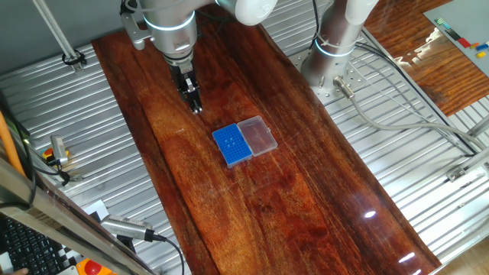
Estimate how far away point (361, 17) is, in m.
0.954
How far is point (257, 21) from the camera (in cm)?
65.8
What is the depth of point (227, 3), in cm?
63.4
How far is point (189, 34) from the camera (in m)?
0.720
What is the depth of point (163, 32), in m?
0.697
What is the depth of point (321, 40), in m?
1.062
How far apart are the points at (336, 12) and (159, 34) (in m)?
0.509
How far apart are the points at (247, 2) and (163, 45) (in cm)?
21.1
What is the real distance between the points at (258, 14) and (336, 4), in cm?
39.3
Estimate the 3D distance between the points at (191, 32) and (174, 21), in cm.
6.0
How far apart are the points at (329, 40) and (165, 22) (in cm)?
55.2
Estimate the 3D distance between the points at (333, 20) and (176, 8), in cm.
51.1
